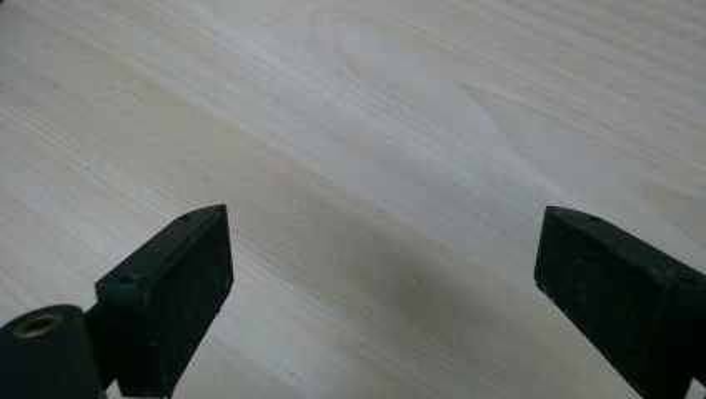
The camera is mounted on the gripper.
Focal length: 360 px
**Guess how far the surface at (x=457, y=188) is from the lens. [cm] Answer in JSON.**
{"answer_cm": 15.6}

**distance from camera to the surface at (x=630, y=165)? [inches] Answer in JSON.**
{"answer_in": 6.0}

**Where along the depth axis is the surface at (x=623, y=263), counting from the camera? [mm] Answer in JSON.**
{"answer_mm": 69}

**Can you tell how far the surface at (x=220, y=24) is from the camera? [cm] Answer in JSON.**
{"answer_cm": 18.1}

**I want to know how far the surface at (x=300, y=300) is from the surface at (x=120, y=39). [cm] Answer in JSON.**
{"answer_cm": 16.0}

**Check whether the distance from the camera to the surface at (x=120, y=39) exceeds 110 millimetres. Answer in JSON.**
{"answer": true}

